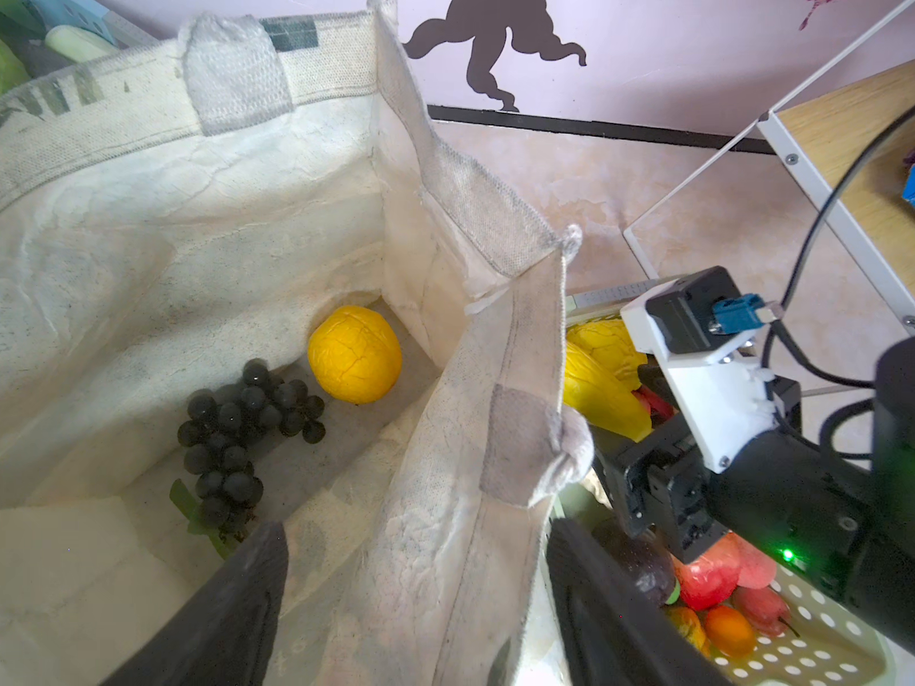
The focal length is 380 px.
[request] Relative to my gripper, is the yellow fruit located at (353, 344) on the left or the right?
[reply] left
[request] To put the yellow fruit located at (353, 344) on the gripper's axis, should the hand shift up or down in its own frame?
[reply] down
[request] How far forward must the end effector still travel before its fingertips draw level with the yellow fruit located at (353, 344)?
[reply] 18.9 centimeters
